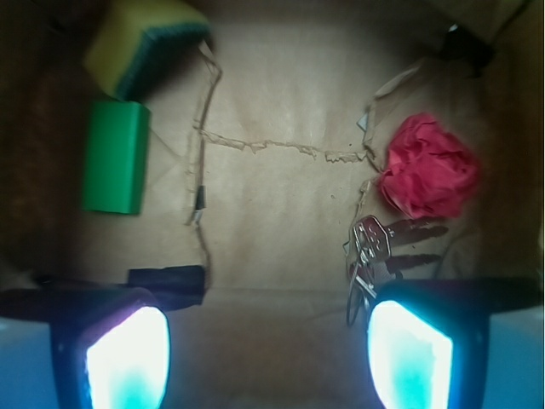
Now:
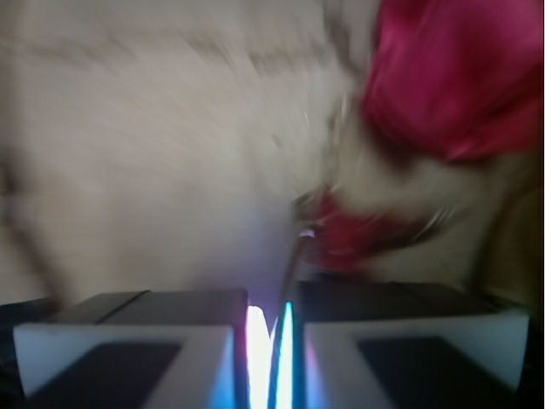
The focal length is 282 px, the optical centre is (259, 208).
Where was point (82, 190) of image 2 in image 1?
[236, 211]
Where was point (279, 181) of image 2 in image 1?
[332, 217]
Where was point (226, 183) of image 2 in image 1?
[305, 216]
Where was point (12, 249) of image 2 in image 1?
[195, 236]
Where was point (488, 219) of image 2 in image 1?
[439, 249]
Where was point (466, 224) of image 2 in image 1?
[426, 250]
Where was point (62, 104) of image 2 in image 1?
[233, 169]
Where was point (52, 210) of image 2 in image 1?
[219, 219]
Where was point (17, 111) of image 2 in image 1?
[210, 169]
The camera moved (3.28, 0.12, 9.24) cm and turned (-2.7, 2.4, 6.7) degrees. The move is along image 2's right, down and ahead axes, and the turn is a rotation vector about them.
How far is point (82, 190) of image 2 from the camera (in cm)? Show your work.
Same point in image 1: (236, 211)
Lens distortion: too large to triangulate
Estimated depth ≈ 8.5 cm
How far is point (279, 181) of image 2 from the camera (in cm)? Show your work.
Same point in image 1: (332, 217)
Lens distortion: small
With the camera's turn undone = (332, 217) rotated by (2.7, -2.4, -6.7) degrees = (319, 196)
Shift in x = 319 - 279 = 40 px
Pixels from centre = 319 - 259 = 60 px
Depth = (focal length * move right - pixels from centre * move ahead) / shift = (282 * 3.28 - 60 * 9.24) / 40 = (924.96 - 554.4) / 40 = 370.56 / 40 = 9.3 cm
